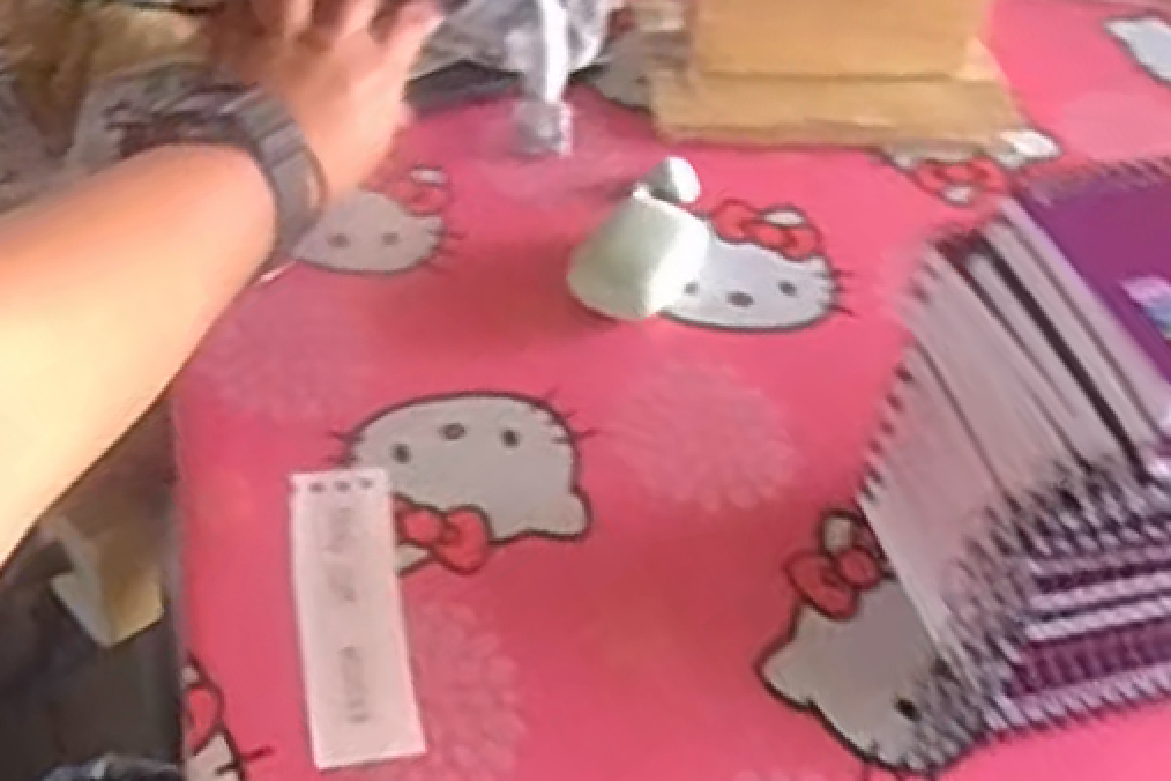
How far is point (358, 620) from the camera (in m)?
0.466
